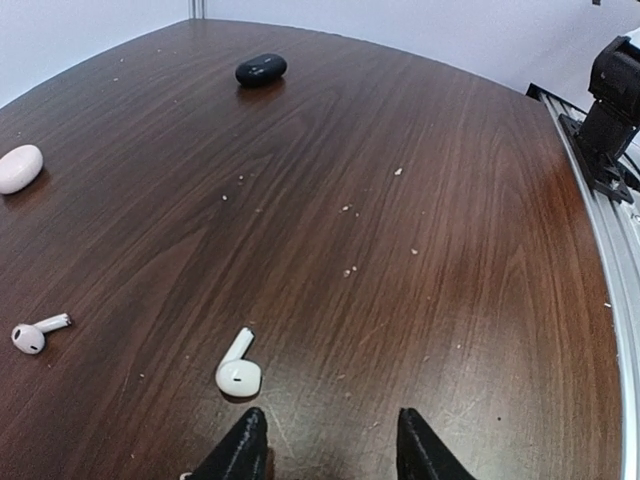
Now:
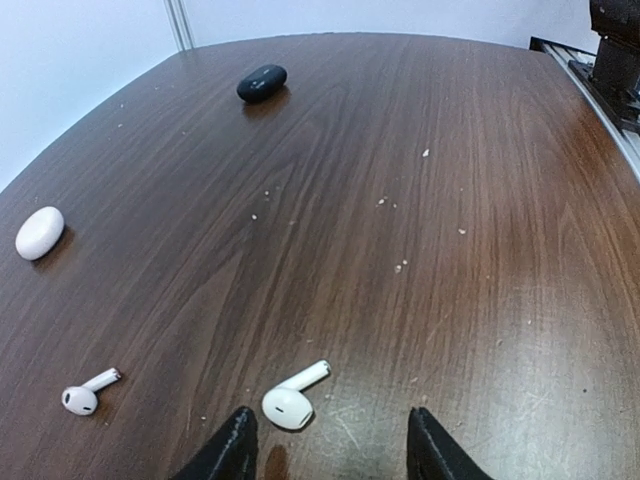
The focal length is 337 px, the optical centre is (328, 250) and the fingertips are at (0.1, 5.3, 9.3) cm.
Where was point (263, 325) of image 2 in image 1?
[213, 300]
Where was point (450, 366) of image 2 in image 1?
[376, 371]
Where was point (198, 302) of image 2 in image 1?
[156, 267]
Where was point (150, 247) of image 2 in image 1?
[121, 206]
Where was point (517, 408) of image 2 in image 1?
[432, 421]
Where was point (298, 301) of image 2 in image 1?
[249, 284]
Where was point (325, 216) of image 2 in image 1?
[290, 211]
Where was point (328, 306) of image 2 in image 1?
[275, 294]
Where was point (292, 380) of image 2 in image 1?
[230, 355]
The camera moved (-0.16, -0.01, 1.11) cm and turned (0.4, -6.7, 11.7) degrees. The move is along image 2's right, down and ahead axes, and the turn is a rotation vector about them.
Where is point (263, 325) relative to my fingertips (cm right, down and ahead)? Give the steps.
In image 1: (213, 300)
Lens distortion: small
Without the rotation = (213, 300) rotated by (-0.4, 6.7, -11.7) degrees = (267, 319)
Shift in y = 319 − 325 = -6 px, too small to triangulate
Depth ≈ 14.8 cm
Right of the camera ≈ -3.0 cm
Down from the camera ≈ 3.4 cm
Offset = (right, down, depth) − fingertips = (-3.0, 3.4, 14.8) − (0.1, 5.3, 9.3) = (-3.1, -1.9, 5.5) cm
Would closing now pinch that exact spot? no
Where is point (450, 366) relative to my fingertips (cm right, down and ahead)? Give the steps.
In image 1: (376, 371)
Lens distortion: too large to triangulate
Depth ≈ 12.6 cm
Right of the camera ≈ 5.0 cm
Down from the camera ≈ 4.7 cm
Offset = (right, down, depth) − fingertips = (5.0, 4.7, 12.6) − (0.1, 5.3, 9.3) = (4.9, -0.6, 3.3) cm
Would closing now pinch that exact spot? no
